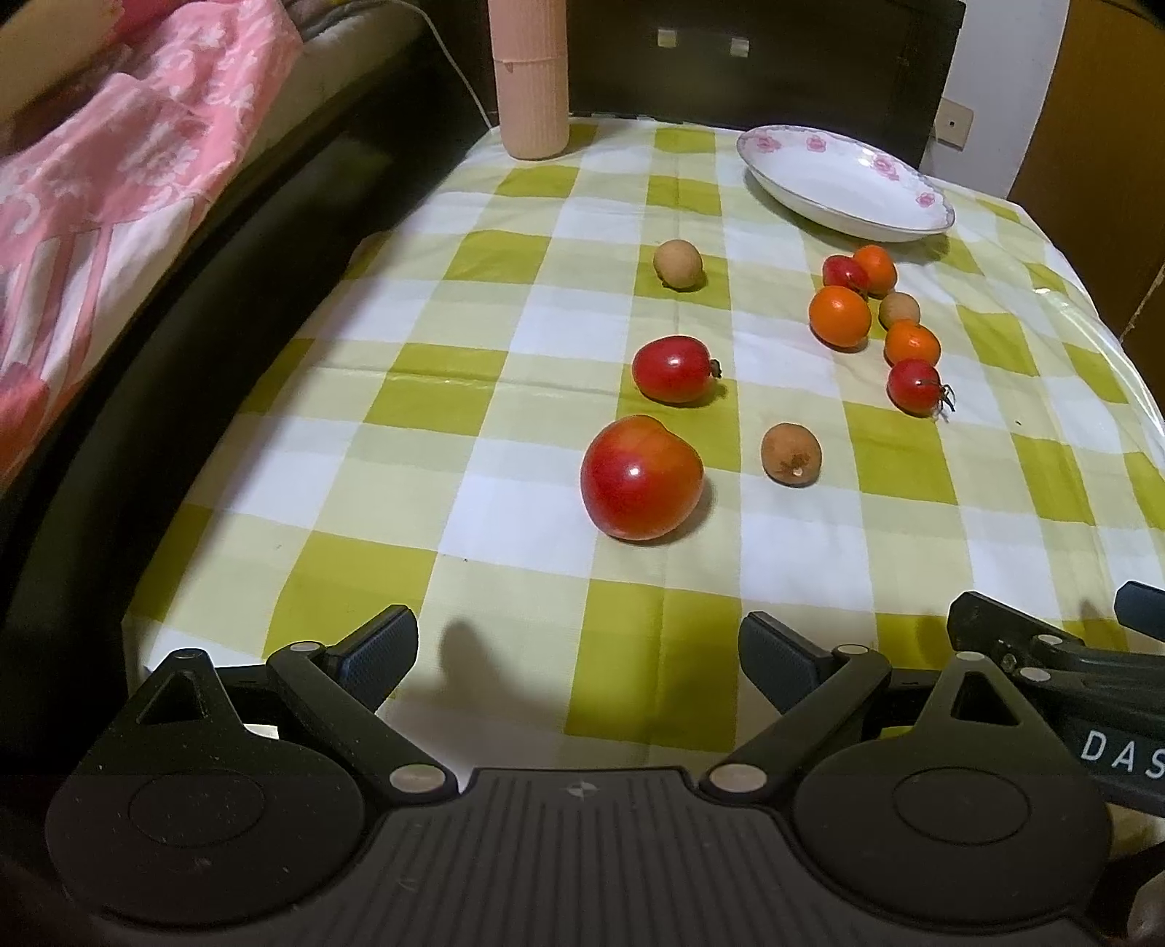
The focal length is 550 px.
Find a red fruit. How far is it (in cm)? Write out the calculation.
Location: (673, 369)
Endpoints: (644, 394), (705, 347)
Size in the image = √((705 − 644)² + (394 − 347)²) = 77 px
Actual size ≈ 3.4 cm
Depth = focal length × actual size / size in the image = 550 × 3.4 / 77 = 24.3 cm
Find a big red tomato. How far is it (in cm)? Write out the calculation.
Location: (641, 475)
Endpoints: (590, 445), (685, 518)
Size in the image = √((685 − 590)² + (518 − 445)²) = 120 px
Actual size ≈ 4.2 cm
Depth = focal length × actual size / size in the image = 550 × 4.2 / 120 = 19.2 cm
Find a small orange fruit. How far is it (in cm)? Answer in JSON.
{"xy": [839, 314], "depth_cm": 25.6}
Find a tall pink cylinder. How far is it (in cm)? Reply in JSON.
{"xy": [528, 30], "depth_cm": 29.5}
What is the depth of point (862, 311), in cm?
25.5
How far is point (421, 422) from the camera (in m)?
0.235
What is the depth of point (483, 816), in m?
0.054
